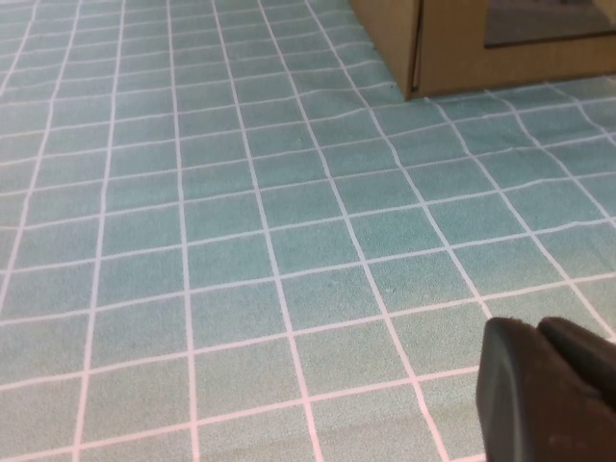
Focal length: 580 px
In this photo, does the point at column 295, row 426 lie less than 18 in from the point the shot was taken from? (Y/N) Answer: Y.
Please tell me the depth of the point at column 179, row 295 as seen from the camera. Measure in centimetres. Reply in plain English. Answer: The camera sees the point at column 179, row 295 at a depth of 29.7 cm.
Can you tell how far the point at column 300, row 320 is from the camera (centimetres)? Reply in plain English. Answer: The distance between the lens and the point at column 300, row 320 is 28.0 cm.
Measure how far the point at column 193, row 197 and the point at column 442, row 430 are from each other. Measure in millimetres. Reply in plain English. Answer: The distance from the point at column 193, row 197 to the point at column 442, row 430 is 202 mm.
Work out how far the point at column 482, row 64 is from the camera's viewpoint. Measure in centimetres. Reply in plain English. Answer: The point at column 482, row 64 sits 41.2 cm from the camera.
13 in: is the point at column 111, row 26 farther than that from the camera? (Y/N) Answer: Y.
